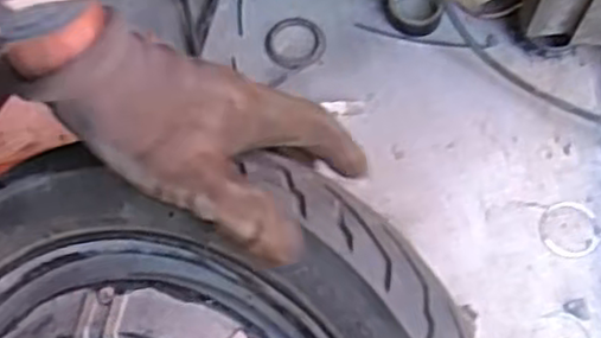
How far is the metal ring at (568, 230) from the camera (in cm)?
62.6
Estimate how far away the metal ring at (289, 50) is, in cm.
69.7
